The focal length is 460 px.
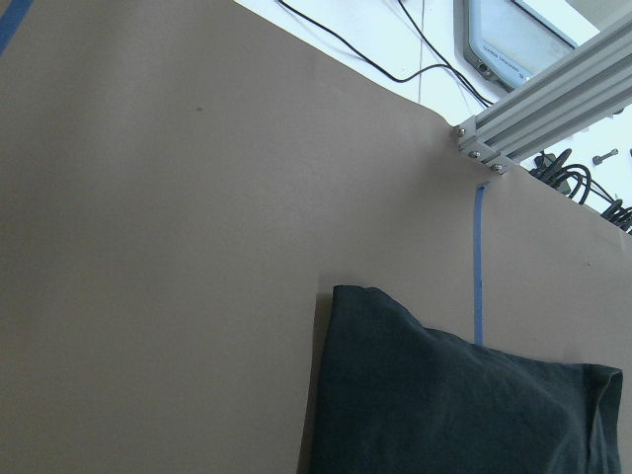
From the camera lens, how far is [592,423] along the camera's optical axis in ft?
1.433

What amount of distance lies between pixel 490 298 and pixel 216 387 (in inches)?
10.56

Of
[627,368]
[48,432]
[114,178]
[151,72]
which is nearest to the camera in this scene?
[48,432]

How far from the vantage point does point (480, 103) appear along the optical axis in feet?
2.351

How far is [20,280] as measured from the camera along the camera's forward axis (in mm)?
237

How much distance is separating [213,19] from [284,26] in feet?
0.706

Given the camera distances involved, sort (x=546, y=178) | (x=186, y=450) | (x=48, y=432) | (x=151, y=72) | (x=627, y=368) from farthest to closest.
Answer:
1. (x=546, y=178)
2. (x=627, y=368)
3. (x=151, y=72)
4. (x=186, y=450)
5. (x=48, y=432)

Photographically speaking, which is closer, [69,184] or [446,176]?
[69,184]

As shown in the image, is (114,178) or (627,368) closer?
(114,178)

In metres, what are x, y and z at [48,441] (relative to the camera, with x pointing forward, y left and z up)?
(0.221, 0.130, -0.098)

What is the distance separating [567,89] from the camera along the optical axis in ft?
1.240

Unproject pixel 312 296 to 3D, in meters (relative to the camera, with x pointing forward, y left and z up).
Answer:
(0.326, 0.003, -0.041)

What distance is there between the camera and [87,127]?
28.1 centimetres

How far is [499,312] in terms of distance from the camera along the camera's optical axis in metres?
0.423

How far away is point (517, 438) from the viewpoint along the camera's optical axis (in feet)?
1.241

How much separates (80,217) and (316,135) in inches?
7.52

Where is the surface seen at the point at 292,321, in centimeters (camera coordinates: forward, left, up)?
(31.2, 1.6, -5.6)

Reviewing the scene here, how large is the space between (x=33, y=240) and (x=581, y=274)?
526 millimetres

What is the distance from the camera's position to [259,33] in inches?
14.97

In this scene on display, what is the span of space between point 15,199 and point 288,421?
0.666ft

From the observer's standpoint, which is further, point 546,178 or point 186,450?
point 546,178

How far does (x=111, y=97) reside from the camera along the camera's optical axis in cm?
29.5

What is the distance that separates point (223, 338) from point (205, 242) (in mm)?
62
